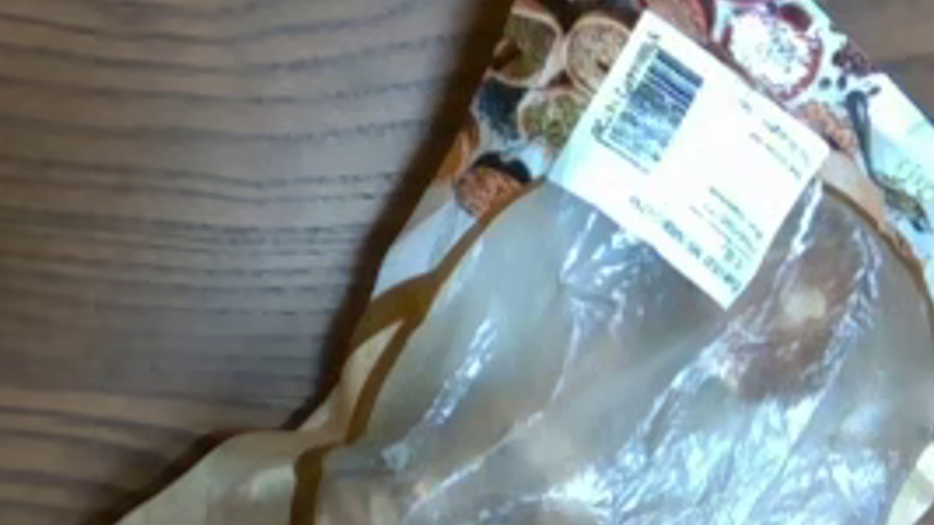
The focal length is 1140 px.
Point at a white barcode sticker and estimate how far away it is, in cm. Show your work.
Location: (687, 155)
Opposite edges: (599, 92), (778, 226)
Span in pixels = sqrt((778 - 599)**2 + (226 - 92)**2) = 224 px
Actual span ~ 4.5 cm
Depth = focal length * actual span / span in pixels = 1140 * 4.5 / 224 = 22.9 cm
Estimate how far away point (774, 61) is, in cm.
22.7
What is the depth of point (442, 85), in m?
0.262
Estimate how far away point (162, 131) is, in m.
0.257
